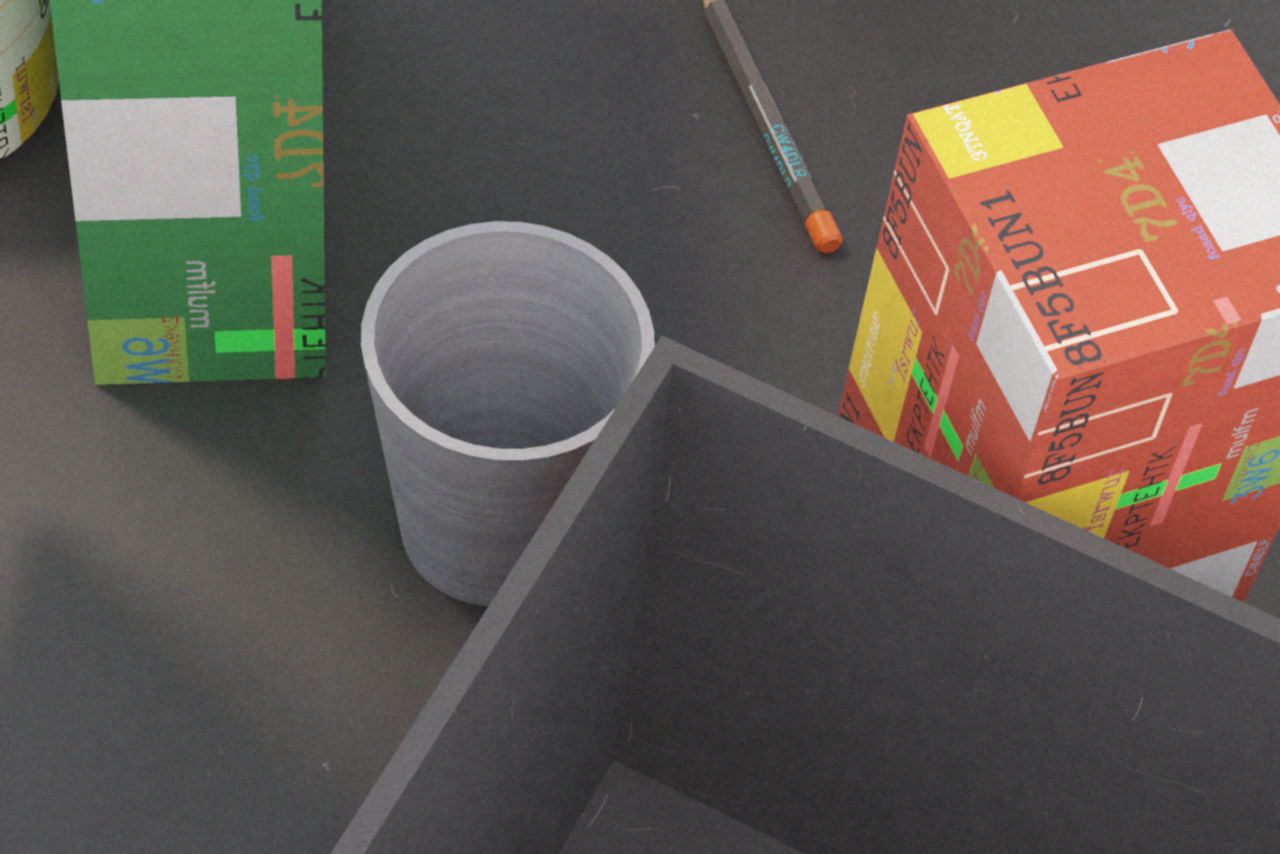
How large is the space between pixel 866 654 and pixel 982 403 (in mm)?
72

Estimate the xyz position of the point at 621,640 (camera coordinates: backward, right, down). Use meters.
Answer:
(-0.694, -0.004, 0.048)

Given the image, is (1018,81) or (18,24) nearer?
(18,24)

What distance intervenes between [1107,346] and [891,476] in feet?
0.169

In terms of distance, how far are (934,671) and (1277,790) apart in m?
0.075

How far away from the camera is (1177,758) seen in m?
0.636

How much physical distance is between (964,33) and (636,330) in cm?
21.2

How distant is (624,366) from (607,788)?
0.335 ft

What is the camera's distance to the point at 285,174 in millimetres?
742

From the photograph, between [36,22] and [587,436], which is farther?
[36,22]

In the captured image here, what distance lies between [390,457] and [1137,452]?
7.82 inches

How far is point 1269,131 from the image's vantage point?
0.620m

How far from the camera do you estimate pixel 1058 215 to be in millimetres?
603

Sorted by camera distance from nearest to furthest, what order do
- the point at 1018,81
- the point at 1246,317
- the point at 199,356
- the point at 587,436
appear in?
the point at 1246,317 → the point at 587,436 → the point at 199,356 → the point at 1018,81

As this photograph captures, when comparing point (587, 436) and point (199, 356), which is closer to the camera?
point (587, 436)

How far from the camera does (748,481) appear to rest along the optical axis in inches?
24.98

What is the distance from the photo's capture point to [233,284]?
776mm

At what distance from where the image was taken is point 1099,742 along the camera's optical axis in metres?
0.646

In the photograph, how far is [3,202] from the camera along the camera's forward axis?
2.748ft

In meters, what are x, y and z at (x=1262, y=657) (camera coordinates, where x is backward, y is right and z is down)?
(-0.596, 0.120, 0.044)

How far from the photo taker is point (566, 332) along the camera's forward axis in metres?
0.762

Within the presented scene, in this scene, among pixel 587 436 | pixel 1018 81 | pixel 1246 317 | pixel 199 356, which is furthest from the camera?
pixel 1018 81

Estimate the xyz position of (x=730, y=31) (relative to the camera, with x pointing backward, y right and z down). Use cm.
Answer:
(-88.3, 2.6, -11.2)
